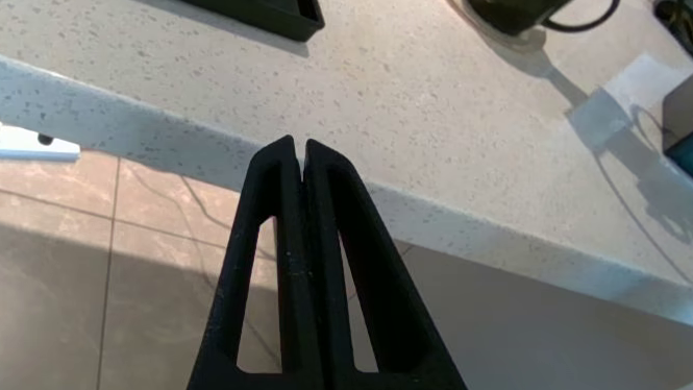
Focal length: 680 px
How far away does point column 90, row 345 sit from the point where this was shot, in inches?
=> The depth is 44.5 in.
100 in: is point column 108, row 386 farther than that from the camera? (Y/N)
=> N.
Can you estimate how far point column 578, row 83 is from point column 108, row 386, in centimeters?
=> The distance is about 87.6 cm.
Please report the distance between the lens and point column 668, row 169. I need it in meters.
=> Maybe 0.660 m.
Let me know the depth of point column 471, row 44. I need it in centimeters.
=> About 58.6 cm from the camera.
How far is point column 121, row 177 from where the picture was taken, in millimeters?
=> Around 1360 mm.
